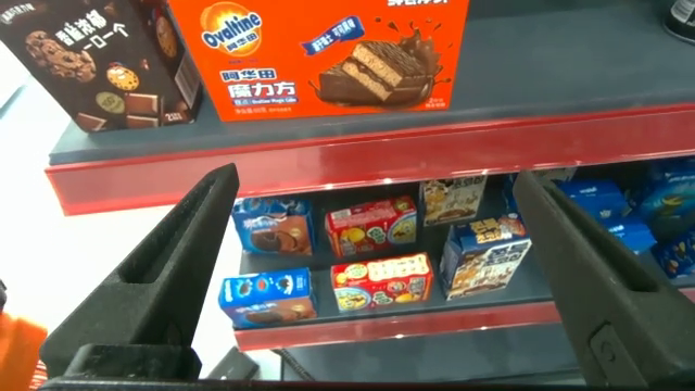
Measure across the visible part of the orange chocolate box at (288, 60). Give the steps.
True span ~ 16.4 cm
Opposite edges: (194, 60), (457, 60)
Span in the image = 457 - 194 = 263 px
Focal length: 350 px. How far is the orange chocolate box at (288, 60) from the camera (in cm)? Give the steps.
Distance = focal length * true span / span in the image = 350 * 16.4 / 263 = 21.8 cm
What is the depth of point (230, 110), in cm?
24.9
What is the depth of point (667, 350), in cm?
6.5
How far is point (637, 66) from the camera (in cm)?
26.3
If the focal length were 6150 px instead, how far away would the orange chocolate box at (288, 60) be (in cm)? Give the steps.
Distance = focal length * true span / span in the image = 6150 * 16.4 / 263 = 383.5 cm
